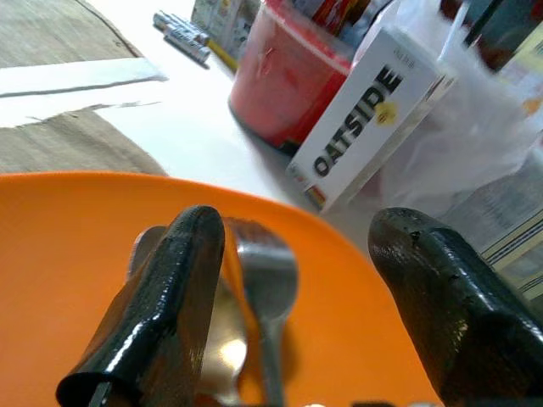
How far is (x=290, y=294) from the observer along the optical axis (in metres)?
0.134

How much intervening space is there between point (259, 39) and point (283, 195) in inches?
4.64

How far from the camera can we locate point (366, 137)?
0.667 feet

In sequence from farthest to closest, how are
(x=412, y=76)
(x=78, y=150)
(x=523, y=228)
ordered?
(x=523, y=228) → (x=412, y=76) → (x=78, y=150)

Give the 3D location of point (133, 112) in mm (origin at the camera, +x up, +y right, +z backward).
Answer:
(52, -82, -209)

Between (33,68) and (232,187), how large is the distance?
126 mm

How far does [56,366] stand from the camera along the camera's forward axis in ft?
0.303

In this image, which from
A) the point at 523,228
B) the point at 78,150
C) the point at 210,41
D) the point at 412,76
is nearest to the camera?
the point at 78,150

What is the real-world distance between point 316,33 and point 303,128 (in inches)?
2.88

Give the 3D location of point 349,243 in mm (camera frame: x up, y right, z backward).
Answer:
(-25, 44, -186)

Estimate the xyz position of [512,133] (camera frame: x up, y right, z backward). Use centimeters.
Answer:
(3.9, 14.9, -20.7)

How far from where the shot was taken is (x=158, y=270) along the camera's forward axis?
2.58 inches

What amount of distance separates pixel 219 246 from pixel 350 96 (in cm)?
14.8

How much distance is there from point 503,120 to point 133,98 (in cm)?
22.9

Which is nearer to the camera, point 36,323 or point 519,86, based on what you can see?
point 36,323

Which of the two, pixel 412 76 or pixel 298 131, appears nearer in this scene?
pixel 412 76

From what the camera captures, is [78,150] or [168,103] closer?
[78,150]

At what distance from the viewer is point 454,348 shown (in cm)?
6.4

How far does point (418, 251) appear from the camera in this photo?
0.245 feet

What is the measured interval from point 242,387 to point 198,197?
0.279 ft

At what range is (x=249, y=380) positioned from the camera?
11.5 centimetres

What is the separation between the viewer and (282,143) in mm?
268

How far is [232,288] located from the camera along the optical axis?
123 millimetres
